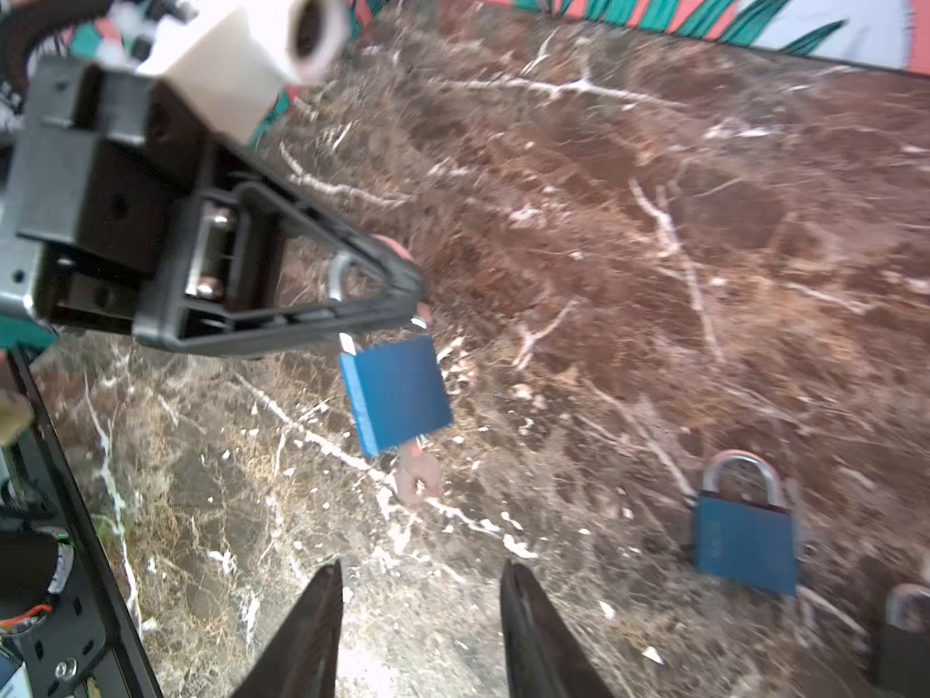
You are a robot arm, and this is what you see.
The off-center distance of the blue padlock seen at column 393, row 376 from the gripper centerline is 0.7 cm left.
To be level with the blue padlock seen at column 393, row 376, the gripper must still advance 5.8 cm.
